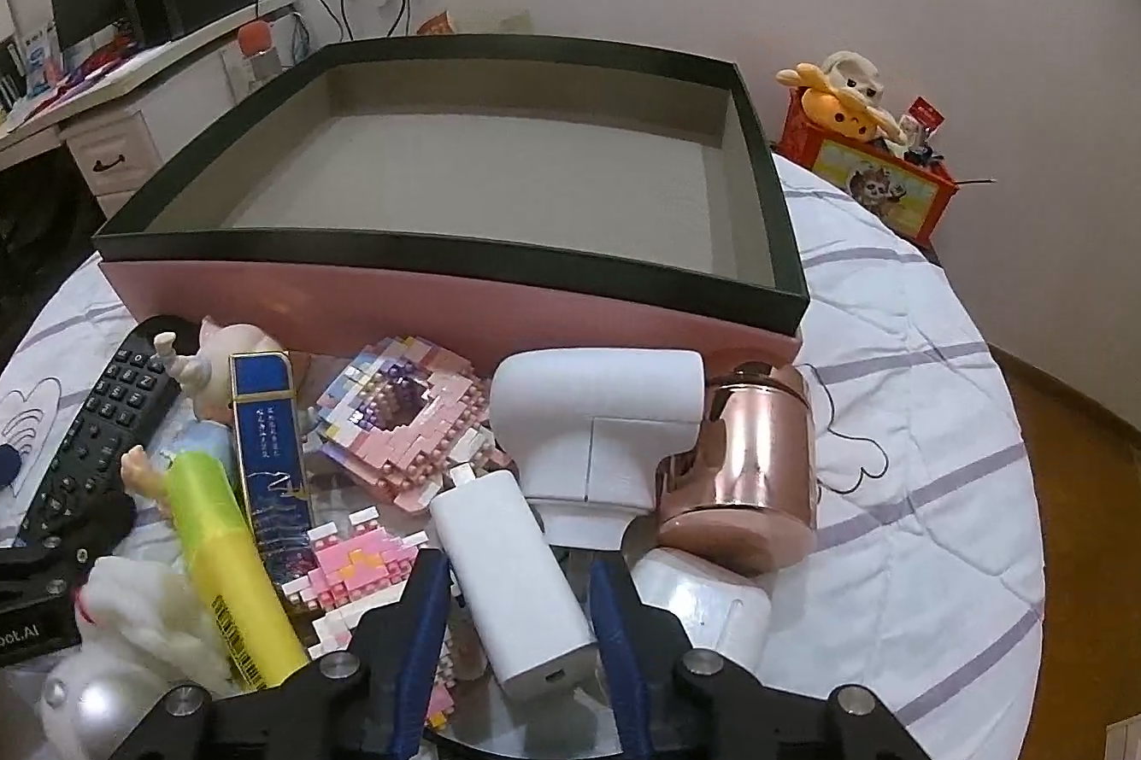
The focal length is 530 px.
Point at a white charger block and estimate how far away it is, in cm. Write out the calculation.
Pixel: (524, 606)
Edges: (465, 597), (555, 560)
Span in the image = √((555 - 465)² + (597 - 560)²) = 97 px
Real span ≈ 2.2 cm
Depth = focal length · real span / span in the image = 530 · 2.2 / 97 = 12.0 cm
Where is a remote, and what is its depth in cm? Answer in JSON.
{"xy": [130, 399], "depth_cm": 17.1}
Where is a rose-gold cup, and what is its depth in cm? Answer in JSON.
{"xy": [738, 499], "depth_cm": 12.5}
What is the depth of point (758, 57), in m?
0.78
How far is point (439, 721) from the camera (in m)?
0.12
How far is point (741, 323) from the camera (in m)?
0.14
